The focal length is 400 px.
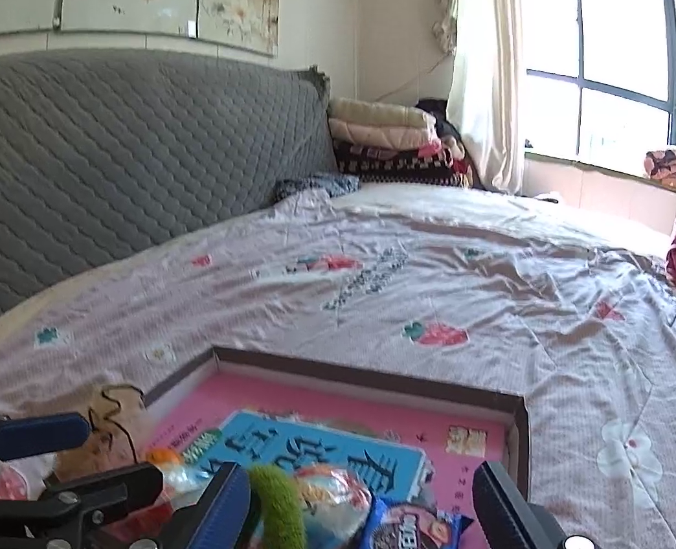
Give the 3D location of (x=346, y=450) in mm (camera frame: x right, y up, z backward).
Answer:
(6, -129, -274)

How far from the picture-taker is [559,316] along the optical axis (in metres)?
0.483

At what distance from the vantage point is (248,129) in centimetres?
132.8

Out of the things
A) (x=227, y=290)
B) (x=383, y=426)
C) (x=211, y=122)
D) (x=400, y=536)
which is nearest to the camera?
(x=400, y=536)

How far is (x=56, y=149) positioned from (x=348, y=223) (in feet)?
2.339

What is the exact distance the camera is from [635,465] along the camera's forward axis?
0.223 metres

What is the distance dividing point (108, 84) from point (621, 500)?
46.55 inches

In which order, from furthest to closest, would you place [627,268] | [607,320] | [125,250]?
1. [125,250]
2. [627,268]
3. [607,320]

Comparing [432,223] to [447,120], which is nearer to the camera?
[432,223]

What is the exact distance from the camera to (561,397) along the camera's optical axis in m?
0.321

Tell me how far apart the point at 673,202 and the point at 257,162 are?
2.718 m

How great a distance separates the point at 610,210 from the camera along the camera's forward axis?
2.309m

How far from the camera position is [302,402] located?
336 mm

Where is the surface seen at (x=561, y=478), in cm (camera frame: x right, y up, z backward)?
(16.3, -14.0, -22.6)

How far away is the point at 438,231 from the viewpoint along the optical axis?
0.854 m

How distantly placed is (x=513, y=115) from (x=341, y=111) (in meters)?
1.182

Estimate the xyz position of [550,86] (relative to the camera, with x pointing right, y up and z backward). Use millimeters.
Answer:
(1706, 1703, -2759)

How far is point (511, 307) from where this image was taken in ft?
1.683

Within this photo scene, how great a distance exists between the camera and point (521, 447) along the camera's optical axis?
0.238m

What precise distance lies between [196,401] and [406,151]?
1.748m

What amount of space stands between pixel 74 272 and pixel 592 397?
3.071ft

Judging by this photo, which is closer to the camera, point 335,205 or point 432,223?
point 432,223
